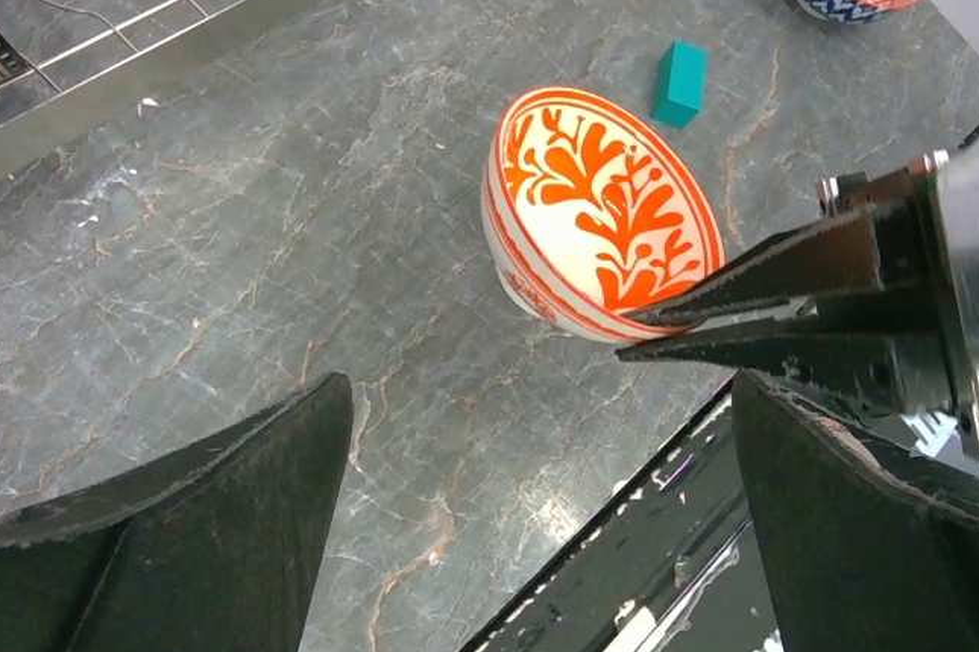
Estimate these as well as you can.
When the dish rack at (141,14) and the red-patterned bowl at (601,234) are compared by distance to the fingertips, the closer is the red-patterned bowl.
